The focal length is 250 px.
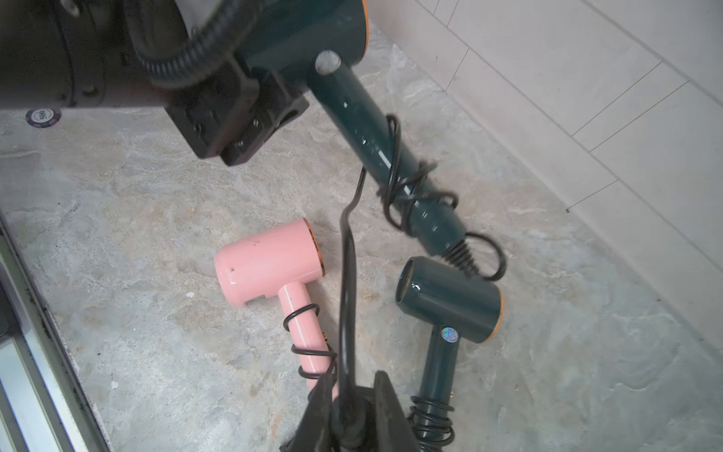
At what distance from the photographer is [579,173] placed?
1.481ft

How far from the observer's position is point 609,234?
462mm

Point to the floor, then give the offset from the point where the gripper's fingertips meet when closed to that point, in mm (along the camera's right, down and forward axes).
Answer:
(157,196), offset (-280, -109, 271)

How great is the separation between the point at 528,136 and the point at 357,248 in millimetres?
398

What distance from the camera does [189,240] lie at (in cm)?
35.0

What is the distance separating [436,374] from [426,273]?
11.0 cm

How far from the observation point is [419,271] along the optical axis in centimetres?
31.0

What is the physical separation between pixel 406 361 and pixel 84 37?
1.214ft

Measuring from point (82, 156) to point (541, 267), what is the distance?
2.397ft

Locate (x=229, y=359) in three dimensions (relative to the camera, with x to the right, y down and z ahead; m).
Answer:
(-0.146, 0.134, 0.306)

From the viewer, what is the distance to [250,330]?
32.1 cm

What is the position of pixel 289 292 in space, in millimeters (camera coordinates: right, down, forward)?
(-71, 57, 295)

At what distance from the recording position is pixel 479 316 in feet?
0.989

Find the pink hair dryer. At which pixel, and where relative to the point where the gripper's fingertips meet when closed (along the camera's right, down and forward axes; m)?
(270,262), offset (-0.091, -0.027, 0.190)

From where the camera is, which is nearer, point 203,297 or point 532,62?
point 203,297

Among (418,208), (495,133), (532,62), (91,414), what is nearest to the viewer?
(418,208)

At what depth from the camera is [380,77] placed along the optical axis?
530 millimetres

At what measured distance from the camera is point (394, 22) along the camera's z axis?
57.5 centimetres

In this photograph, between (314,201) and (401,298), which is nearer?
(401,298)
